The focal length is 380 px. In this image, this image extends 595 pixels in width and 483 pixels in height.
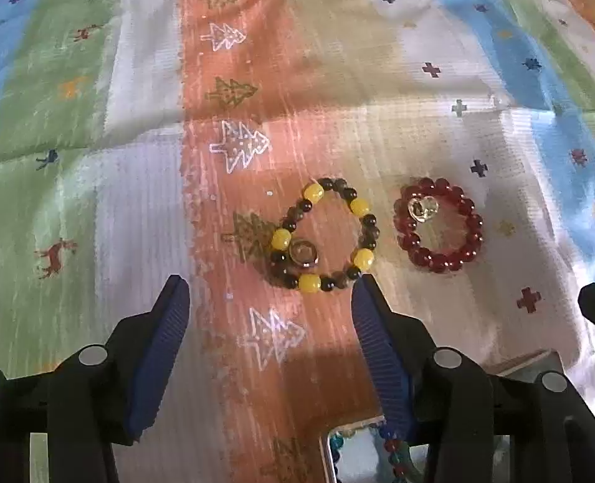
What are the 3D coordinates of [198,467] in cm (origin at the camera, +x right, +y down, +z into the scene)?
(-5.4, 13.3, 18.9)

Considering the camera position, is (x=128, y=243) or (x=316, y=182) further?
(x=316, y=182)

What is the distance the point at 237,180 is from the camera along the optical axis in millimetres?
265

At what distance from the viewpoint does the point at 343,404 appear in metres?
0.223

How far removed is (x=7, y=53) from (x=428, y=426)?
0.462m

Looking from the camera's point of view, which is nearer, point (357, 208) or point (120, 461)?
point (120, 461)

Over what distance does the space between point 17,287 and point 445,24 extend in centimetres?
47.3

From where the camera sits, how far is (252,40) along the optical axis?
31.5 centimetres

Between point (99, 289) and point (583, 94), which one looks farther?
point (583, 94)

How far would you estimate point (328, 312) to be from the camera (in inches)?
9.54

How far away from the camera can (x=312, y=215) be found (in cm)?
26.5

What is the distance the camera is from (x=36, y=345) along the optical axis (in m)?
0.202

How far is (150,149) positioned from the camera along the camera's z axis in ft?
0.832

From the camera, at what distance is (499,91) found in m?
0.322

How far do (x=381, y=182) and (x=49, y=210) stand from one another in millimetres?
246

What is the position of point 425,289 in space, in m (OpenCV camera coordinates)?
(0.089, 0.034, 0.254)

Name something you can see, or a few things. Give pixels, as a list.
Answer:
- multicolour bead bracelet (391, 472)
- red bracelet (439, 224)
- yellow-and-dark bracelet (324, 236)

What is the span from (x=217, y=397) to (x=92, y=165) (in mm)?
179
